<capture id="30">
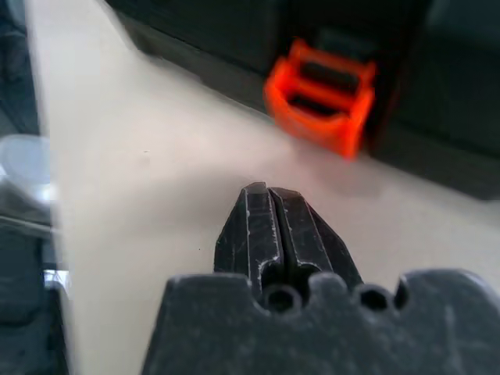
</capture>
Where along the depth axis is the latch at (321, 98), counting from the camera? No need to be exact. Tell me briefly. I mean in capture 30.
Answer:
That's 9 cm.
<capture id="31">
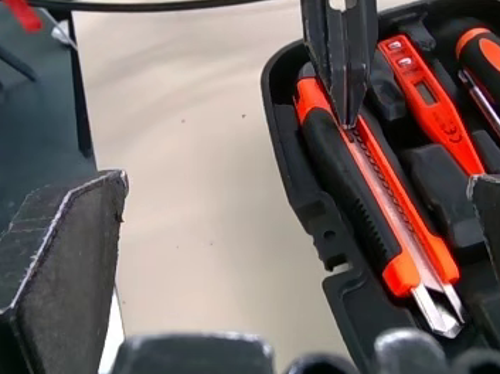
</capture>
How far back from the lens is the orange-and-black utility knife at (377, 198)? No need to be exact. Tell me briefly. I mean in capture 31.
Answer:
23 cm, roughly.
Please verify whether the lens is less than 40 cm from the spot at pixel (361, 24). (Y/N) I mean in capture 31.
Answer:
Y
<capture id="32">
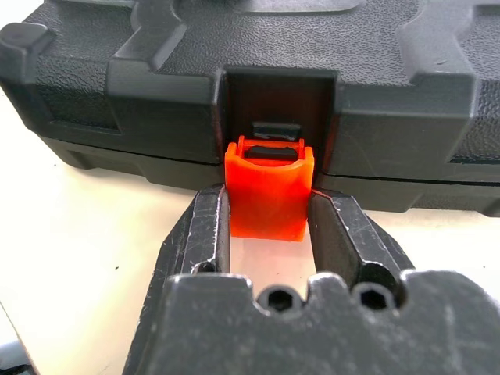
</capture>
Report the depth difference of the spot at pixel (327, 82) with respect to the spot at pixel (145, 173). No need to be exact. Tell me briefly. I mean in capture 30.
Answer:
-3 cm.
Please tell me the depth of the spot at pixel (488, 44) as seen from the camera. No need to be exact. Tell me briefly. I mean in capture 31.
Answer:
About 27 cm.
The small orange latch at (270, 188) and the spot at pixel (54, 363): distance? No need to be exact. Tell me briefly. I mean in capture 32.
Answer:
10 cm or so.
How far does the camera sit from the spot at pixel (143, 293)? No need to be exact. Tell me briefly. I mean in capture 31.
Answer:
Estimated at 25 cm.
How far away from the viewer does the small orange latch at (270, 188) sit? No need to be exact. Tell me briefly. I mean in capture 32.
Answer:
It's about 10 cm away.
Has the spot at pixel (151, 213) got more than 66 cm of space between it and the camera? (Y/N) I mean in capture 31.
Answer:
N
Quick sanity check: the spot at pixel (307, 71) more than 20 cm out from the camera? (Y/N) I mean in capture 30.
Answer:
N
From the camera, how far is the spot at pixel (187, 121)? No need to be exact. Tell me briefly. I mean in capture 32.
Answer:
The spot at pixel (187, 121) sits about 11 cm away.
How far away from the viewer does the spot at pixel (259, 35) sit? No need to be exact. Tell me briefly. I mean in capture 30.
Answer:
Depth: 9 cm.
